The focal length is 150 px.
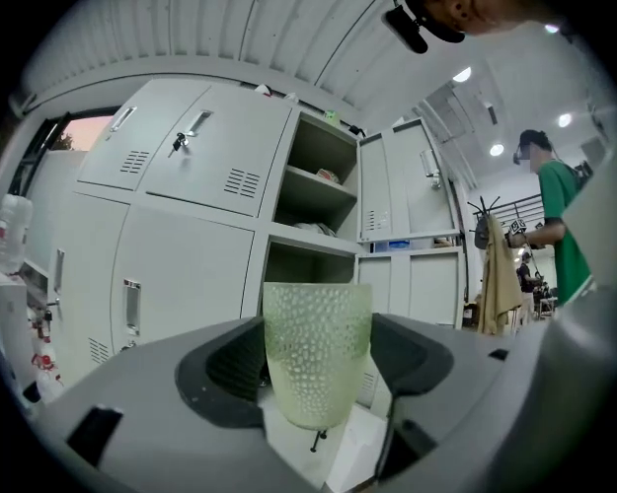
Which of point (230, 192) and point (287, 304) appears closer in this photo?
point (287, 304)

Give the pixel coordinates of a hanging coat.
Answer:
(501, 280)

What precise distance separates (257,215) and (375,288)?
32.5cm

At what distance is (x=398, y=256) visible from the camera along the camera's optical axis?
30.6 centimetres

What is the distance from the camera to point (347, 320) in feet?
0.239

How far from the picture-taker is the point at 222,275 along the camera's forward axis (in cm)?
25.7

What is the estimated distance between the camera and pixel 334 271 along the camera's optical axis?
1.901 ft

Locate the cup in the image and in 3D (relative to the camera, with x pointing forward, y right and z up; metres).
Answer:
[318, 353], at (0.069, 0.005, -0.057)

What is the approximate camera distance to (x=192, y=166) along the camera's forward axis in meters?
0.253

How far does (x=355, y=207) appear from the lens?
0.513 meters

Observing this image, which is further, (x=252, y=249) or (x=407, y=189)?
(x=407, y=189)

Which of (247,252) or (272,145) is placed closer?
(247,252)

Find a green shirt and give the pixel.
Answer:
(557, 195)

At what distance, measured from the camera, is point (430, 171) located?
296 millimetres

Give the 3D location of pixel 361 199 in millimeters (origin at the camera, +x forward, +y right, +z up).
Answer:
(443, 168, 149)

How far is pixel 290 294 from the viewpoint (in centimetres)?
7.4

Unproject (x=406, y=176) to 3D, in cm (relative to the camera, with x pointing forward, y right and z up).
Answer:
(34.8, 27.2, 19.5)

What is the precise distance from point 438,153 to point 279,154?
0.433 m

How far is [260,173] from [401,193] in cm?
36.1

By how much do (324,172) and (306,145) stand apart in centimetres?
13.7
